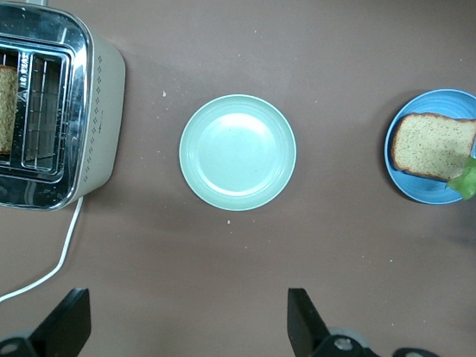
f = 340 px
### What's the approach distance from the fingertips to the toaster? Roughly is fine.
approximately 0.28 metres

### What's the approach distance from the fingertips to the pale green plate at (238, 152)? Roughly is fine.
approximately 0.43 metres

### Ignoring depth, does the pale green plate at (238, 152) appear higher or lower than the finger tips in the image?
higher

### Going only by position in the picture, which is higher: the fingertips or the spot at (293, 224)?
the spot at (293, 224)

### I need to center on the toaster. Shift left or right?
left

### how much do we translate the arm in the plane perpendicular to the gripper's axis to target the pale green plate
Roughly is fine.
right 0.06 metres, then up 0.05 metres

